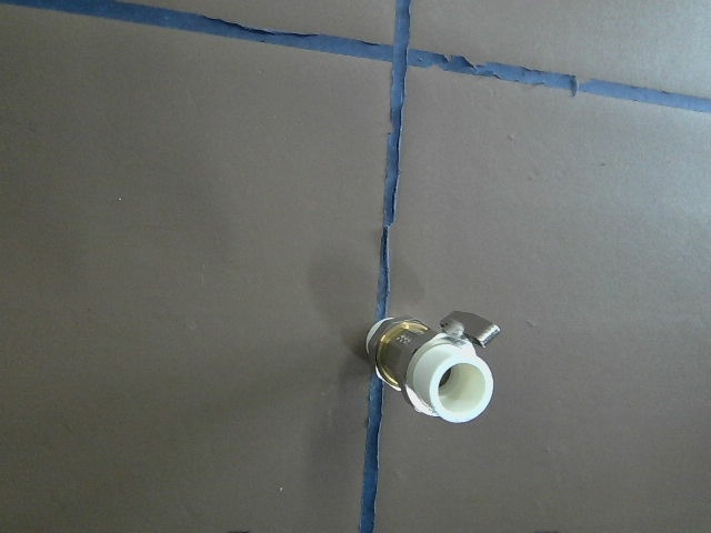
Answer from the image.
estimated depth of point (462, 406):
23.9 cm
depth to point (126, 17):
27.5 cm
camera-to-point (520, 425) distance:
35.7 cm
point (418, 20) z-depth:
31.7 cm
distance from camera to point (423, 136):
32.4 cm
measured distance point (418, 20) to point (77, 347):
27.5 cm
